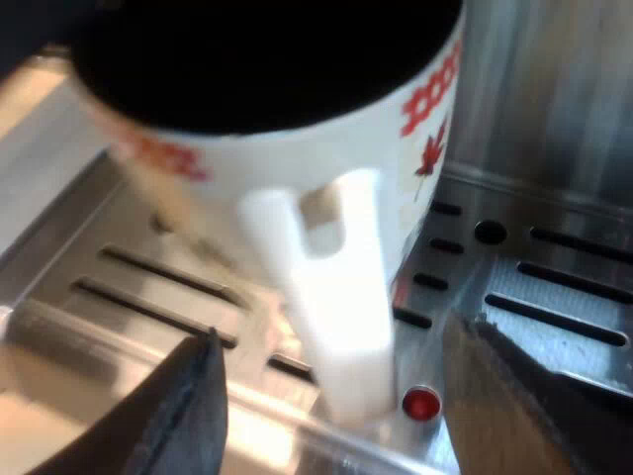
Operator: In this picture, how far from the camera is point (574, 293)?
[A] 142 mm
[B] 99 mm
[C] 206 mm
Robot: C
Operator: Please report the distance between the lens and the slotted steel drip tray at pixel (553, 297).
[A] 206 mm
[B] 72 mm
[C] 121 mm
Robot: A
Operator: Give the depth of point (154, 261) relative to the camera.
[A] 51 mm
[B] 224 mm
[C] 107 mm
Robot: B
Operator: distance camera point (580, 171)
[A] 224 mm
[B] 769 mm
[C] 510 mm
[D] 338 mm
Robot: A
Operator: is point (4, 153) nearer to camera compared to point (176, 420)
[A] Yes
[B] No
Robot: B
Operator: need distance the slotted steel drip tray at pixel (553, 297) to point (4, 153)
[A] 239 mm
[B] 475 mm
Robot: A
